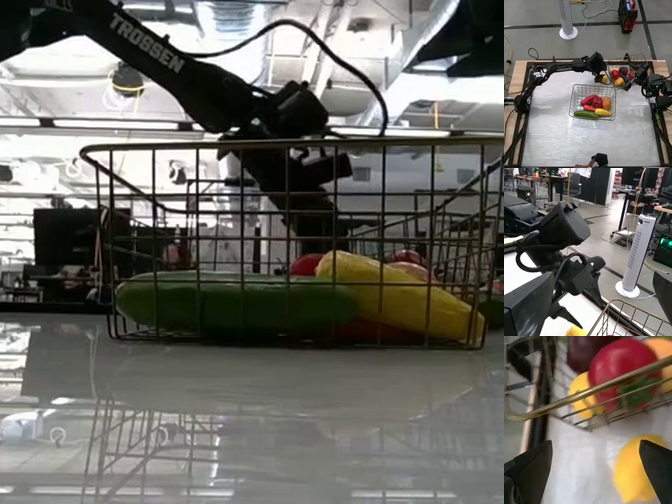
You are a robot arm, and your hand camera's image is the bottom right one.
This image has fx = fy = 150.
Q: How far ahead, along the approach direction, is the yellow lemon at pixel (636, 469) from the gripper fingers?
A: Close to 0.6 in.
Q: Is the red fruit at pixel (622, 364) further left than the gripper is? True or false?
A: false
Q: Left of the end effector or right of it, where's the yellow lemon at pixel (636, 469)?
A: My answer: right.
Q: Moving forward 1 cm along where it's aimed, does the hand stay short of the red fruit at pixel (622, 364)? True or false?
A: true
